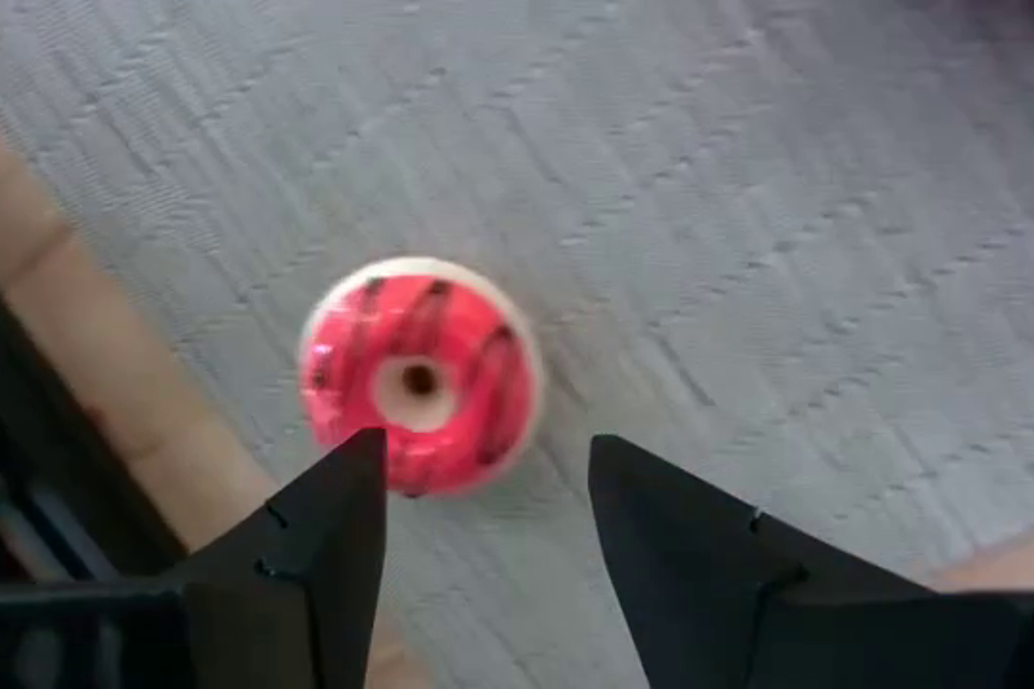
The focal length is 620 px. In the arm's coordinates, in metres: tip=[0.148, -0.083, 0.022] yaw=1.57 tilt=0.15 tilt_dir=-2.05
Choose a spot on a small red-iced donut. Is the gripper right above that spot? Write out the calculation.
Small red-iced donut: at (420, 376)
Where the gripper would land: (500, 428)
Error right in the image ~ -0.017 m
Error up in the image ~ 0.009 m
Image right, in the arm's axes = (cos(yaw), sin(yaw)) = (cos(1.57), sin(1.57)) = (0.001, 1.000)
Image up, in the arm's axes = (-sin(yaw), cos(yaw)) = (-1.000, 0.001)
Move = error right * image right + error up * image up = -0.017 * (0.001, 1.000) + 0.009 * (-1.000, 0.001) = (-0.009, -0.017) m
Goal = tip + move = (0.148, -0.083) + (-0.009, -0.017) = (0.139, -0.100) m
Distance to move = sqrt((-0.009)**2 + (-0.017)**2) = 0.019 m
Lined up (within 0.02 m)? 0.019 < 0.02, so yes
